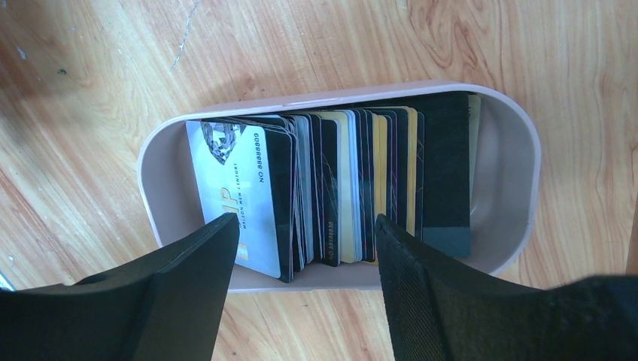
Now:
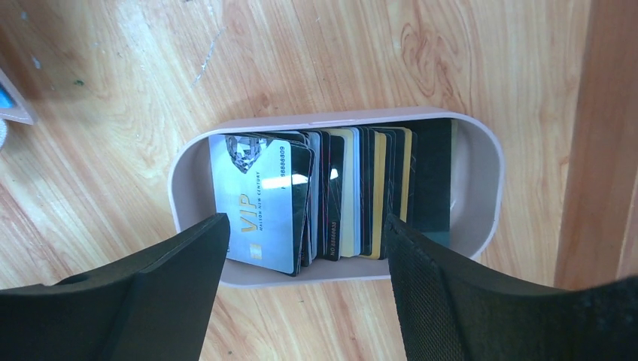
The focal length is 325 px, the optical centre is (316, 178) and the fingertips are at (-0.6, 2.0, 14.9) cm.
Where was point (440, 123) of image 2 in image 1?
[452, 99]
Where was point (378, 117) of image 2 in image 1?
[368, 94]
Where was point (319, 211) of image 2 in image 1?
[313, 209]
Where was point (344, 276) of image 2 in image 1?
[346, 284]
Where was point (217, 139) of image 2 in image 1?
[193, 127]
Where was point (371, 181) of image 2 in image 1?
[370, 174]
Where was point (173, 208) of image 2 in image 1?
[146, 203]
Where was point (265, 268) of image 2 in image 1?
[254, 271]
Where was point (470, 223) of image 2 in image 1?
[499, 225]
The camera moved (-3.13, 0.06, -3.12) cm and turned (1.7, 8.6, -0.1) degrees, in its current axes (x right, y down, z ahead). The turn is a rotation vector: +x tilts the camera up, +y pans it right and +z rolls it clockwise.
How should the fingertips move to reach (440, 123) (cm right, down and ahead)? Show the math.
Same point in image 1: (452, 99)
Lens distortion: small
Corrected for the turn = (452, 99) rotated by (-1.7, -8.6, 0.1) degrees = (397, 113)
Parallax in x = 397 - 440 = -43 px
Pixels from centre = 397 - 316 = 81 px
Depth = (focal length · move right - pixels from centre · move ahead) / parallax = (325 · (-3.13) - 81 · (-3.12)) / (-43) = (-1017.25 - (-252.72)) / (-43) = -764.53 / (-43) = 17.8 cm
Right of the camera = (x - centre x) · depth / focal length = (440 - 316) · 17.8 / 325 = 6.8 cm
Down from the camera = (y - centre y) · depth / focal length = (123 - 178) · 17.8 / 325 = -3.0 cm
From the fingertips = (right, down, depth) - fingertips = (6.8, -3.0, 17.8) - (-0.6, 2.0, 14.9) = (7.4, -5.0, 2.9) cm
Would closing now pinch that exact spot? no
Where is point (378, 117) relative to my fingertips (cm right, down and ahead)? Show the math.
Same point in image 1: (368, 94)
Lens distortion: small
Corrected for the turn = (368, 94) rotated by (-1.7, -8.6, 0.1) degrees = (319, 105)
Parallax in x = 319 - 378 = -59 px
Pixels from centre = 319 - 316 = 3 px
Depth = (focal length · move right - pixels from centre · move ahead) / parallax = (325 · (-3.13) - 3 · (-3.12)) / (-59) = (-1017.25 - (-9.36)) / (-59) = -1007.89 / (-59) = 17.1 cm
Right of the camera = (x - centre x) · depth / focal length = (378 - 316) · 17.1 / 325 = 3.3 cm
Down from the camera = (y - centre y) · depth / focal length = (117 - 178) · 17.1 / 325 = -3.2 cm
From the fingertips = (right, down, depth) - fingertips = (3.3, -3.2, 17.1) - (-0.6, 2.0, 14.9) = (3.9, -5.2, 2.2) cm
Would closing now pinch that exact spot? no
